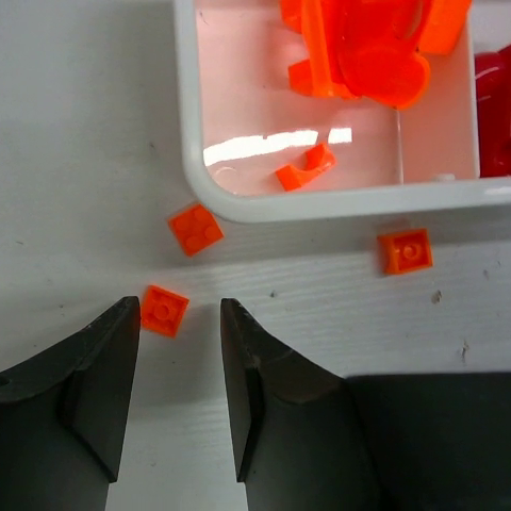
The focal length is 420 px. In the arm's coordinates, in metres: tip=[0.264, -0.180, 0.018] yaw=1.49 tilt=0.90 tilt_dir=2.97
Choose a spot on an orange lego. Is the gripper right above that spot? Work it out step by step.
Orange lego: pixel (164, 308)
Where the gripper would land: (183, 304)
Offset right in the picture ≈ -0.008 m
Offset up in the picture ≈ -0.002 m
Picture right, in the arm's axes = (cos(yaw), sin(yaw)) = (cos(1.49), sin(1.49)) = (0.081, 0.997)
Picture up, in the arm's axes = (-sin(yaw), cos(yaw)) = (-0.997, 0.081)
Move = offset right · picture right + offset up · picture up = -0.008 · (0.081, 0.997) + (-0.002) · (-0.997, 0.081) = (0.001, -0.008) m
New position = tip + move = (0.264, -0.180) + (0.001, -0.008) = (0.265, -0.188) m
Distance to move = √(0.001² + (-0.008)²) = 0.008 m
Lined up (within 0.02 m)? 0.008 < 0.02, so yes
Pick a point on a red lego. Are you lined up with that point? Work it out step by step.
Red lego: pixel (508, 75)
Where the gripper would land: (183, 304)
Offset right in the picture ≈ 0.112 m
Offset up in the picture ≈ 0.080 m
Picture right, in the arm's axes = (cos(yaw), sin(yaw)) = (cos(1.49), sin(1.49)) = (0.081, 0.997)
Picture up, in the arm's axes = (-sin(yaw), cos(yaw)) = (-0.997, 0.081)
Move = offset right · picture right + offset up · picture up = 0.112 · (0.081, 0.997) + 0.080 · (-0.997, 0.081) = (-0.071, 0.118) m
New position = tip + move = (0.264, -0.180) + (-0.071, 0.118) = (0.193, -0.062) m
Distance to move = √((-0.071)² + 0.118²) = 0.138 m
Lined up (within 0.02 m)? 0.138 ≥ 0.02, so no
